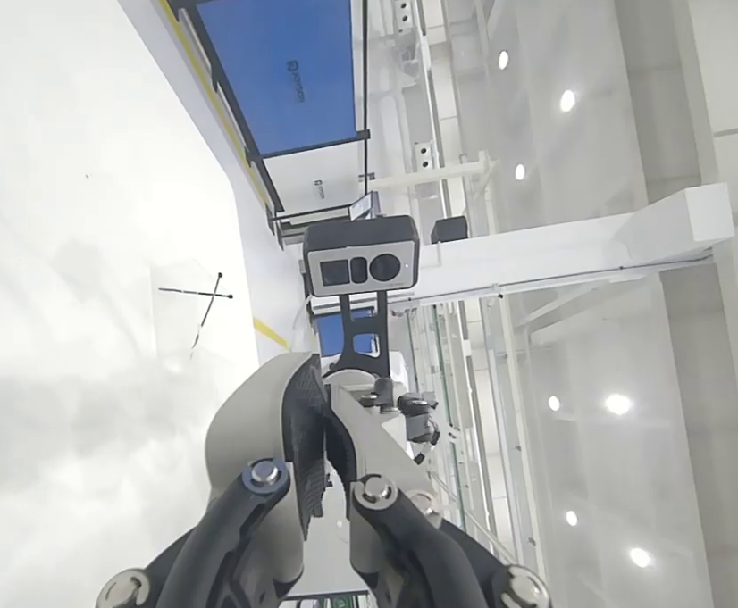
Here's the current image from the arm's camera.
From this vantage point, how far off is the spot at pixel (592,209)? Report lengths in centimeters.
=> 343.4 centimeters
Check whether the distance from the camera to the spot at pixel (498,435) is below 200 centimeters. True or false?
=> false
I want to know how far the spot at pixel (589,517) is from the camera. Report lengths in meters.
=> 3.608 meters
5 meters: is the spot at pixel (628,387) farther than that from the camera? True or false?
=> false
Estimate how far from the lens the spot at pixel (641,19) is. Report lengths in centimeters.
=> 312.0 centimeters
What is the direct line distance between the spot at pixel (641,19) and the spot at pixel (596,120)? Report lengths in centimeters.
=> 56.1 centimeters
